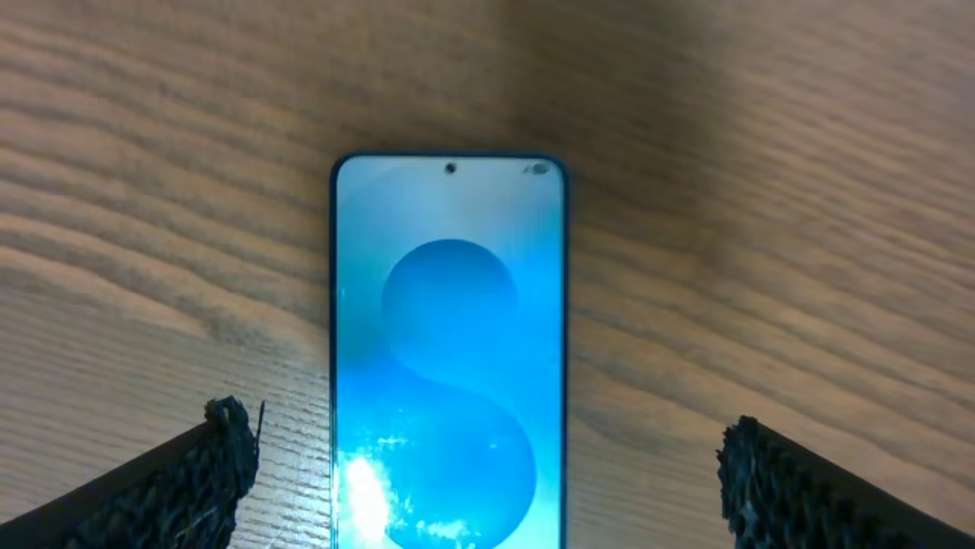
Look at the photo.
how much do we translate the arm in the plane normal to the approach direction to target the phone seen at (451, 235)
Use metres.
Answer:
left 0.012 m, up 0.015 m
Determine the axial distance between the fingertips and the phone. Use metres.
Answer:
0.073 m
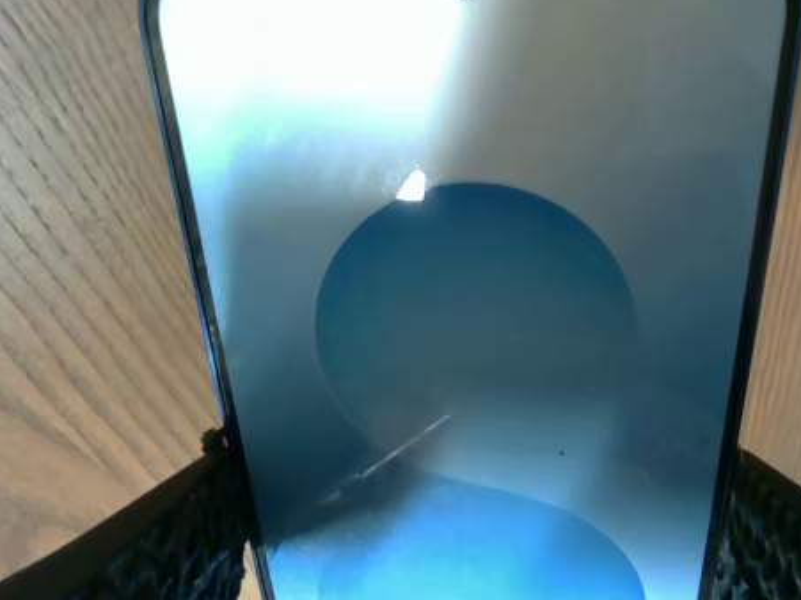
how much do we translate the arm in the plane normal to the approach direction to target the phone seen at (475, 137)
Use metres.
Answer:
left 0.000 m, up 0.057 m
